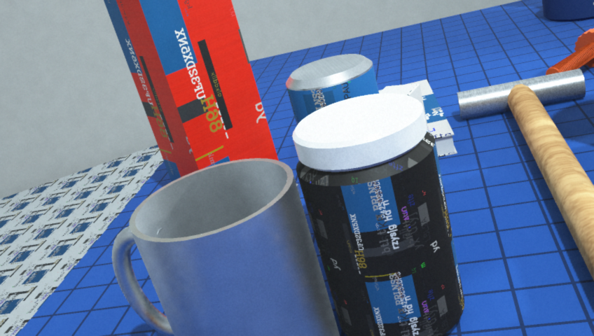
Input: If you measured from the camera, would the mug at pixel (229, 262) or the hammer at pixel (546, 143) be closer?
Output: The mug.
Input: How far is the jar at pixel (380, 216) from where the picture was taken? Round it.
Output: 28 centimeters.
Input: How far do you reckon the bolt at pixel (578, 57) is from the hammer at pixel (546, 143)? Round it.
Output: 20 centimeters.
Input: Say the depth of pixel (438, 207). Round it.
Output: 30 centimeters.
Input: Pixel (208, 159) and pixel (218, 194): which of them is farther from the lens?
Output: Pixel (208, 159).
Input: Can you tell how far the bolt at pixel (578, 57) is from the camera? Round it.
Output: 59 centimeters.
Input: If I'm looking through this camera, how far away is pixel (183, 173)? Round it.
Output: 55 centimeters.
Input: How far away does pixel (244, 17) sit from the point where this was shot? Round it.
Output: 339 centimeters.
